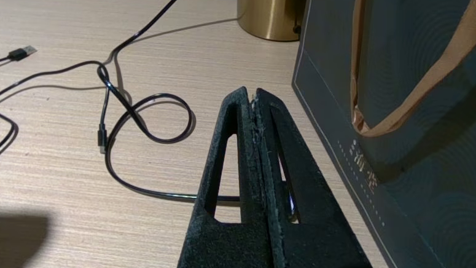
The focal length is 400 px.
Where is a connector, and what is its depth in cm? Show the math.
Location: (103, 131)
Edges: (102, 123), (102, 153)
Apparent size = 153 − 123 = 30 px
Physical size ≈ 3.1 cm
Distance = focal length × physical size ÷ apparent size = 400 × 3.1 ÷ 30 = 41.3 cm
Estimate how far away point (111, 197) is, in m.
0.353
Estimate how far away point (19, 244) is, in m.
0.317
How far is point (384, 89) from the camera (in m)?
0.277
